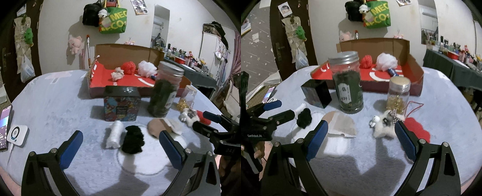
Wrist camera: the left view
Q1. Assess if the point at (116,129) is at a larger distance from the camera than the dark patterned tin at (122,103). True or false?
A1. False

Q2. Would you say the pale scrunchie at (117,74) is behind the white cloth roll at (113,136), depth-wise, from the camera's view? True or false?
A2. True

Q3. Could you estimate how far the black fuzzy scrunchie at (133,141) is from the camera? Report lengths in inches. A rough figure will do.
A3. 5

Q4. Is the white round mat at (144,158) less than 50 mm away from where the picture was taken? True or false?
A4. False

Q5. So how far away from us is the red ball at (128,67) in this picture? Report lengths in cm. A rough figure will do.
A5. 39

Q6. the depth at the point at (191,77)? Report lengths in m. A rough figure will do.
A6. 0.81

